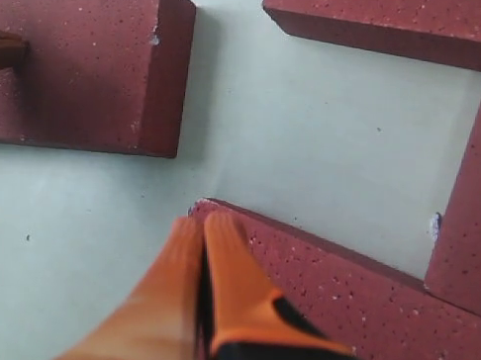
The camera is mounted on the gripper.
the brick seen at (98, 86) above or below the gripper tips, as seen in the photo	Above.
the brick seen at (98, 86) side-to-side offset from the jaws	Left by 7.1 centimeters.
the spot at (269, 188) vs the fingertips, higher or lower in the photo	Higher.
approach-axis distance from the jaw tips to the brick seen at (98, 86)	21.5 centimeters.
